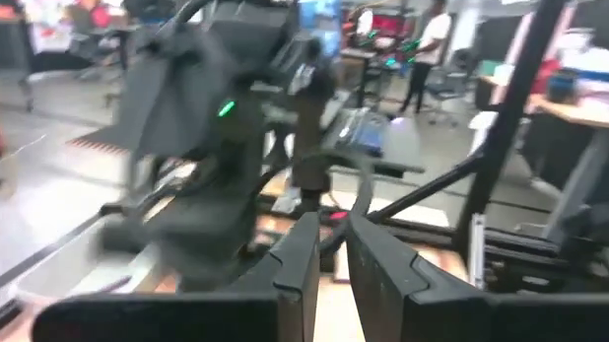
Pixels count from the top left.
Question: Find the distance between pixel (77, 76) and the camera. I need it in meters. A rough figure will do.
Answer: 5.1

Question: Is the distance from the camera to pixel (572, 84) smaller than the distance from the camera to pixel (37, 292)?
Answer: no

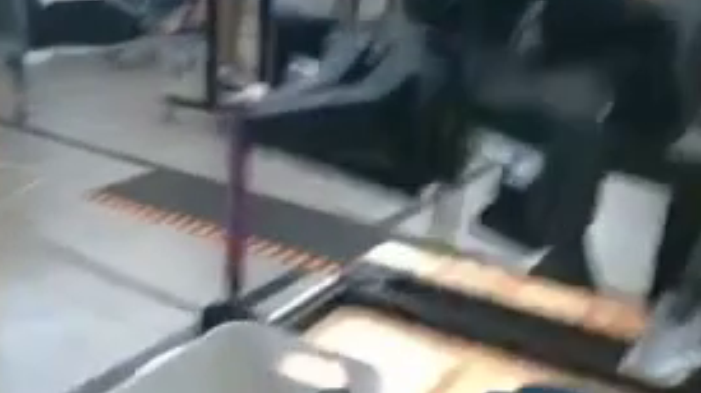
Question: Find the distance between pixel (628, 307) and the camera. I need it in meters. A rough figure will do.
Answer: 0.9

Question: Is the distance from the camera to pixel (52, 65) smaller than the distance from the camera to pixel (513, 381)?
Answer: no

